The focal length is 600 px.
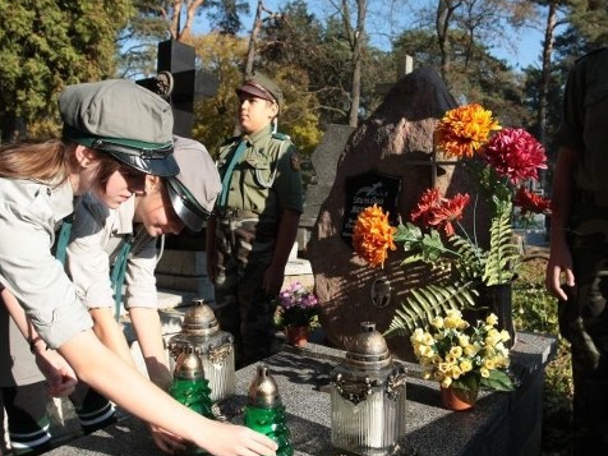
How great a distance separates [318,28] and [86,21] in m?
10.9

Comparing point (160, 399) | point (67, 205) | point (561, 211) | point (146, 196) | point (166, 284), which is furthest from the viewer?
point (166, 284)

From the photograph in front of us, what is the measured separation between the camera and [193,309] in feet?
7.52

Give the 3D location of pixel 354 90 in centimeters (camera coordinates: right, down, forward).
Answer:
(150, -411, 1798)

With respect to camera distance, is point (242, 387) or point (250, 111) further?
point (250, 111)

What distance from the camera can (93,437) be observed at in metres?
2.00

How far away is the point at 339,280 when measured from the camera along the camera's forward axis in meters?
3.21

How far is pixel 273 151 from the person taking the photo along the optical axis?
3.80 meters

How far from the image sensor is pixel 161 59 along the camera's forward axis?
7034mm

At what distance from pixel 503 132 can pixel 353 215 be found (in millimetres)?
997

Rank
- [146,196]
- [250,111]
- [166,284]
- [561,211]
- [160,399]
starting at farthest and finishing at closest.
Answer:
[166,284]
[250,111]
[561,211]
[146,196]
[160,399]

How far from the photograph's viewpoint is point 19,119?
53.4ft

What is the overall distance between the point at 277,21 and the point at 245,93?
18.5 meters

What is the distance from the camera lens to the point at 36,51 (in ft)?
47.7

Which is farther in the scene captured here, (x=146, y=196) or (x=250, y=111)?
(x=250, y=111)

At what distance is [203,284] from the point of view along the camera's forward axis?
6.25m

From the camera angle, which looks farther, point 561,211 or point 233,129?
point 233,129

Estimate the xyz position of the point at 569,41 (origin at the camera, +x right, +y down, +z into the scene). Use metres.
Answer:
(10.98, -7.72, 25.11)

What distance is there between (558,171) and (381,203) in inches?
35.1

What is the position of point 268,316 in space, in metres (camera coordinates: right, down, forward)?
(-0.22, 0.55, 3.77)

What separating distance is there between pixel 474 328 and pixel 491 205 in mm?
550

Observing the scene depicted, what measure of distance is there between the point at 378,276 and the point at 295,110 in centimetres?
1620

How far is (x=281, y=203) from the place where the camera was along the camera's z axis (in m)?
3.75
